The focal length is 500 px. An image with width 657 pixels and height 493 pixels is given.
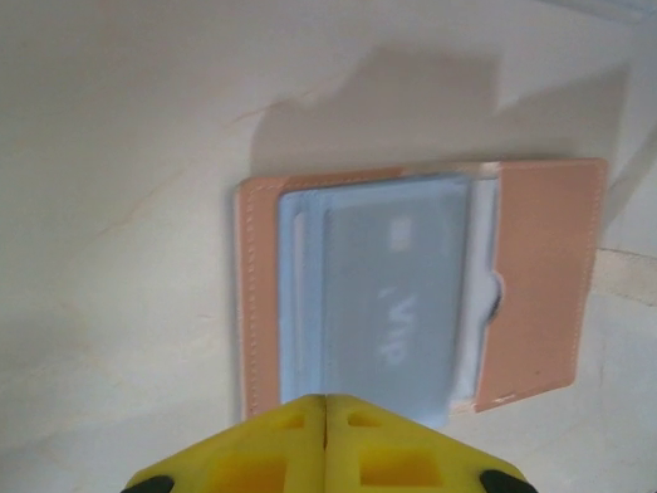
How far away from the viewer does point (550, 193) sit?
0.656ft

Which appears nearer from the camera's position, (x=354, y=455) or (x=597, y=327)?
(x=354, y=455)

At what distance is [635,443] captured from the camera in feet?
1.067

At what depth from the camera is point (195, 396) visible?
15.0cm

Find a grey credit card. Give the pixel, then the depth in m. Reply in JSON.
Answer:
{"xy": [396, 294], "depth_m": 0.164}

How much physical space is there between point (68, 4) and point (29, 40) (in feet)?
0.039

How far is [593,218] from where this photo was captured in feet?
0.709

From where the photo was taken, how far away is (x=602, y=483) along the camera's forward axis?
0.315 metres

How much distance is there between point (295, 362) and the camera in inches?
6.16

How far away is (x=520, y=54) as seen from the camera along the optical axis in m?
0.184

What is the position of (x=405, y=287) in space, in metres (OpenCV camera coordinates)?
(0.025, 0.014, 0.165)

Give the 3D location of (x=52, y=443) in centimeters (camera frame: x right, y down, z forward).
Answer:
(-7.4, 5.3, 13.1)

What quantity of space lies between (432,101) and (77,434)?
0.149m

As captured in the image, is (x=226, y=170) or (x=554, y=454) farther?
(x=554, y=454)

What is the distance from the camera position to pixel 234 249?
14.4cm

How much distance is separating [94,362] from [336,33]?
115 millimetres

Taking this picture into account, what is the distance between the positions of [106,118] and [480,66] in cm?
12.7

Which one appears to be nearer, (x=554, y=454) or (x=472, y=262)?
(x=472, y=262)
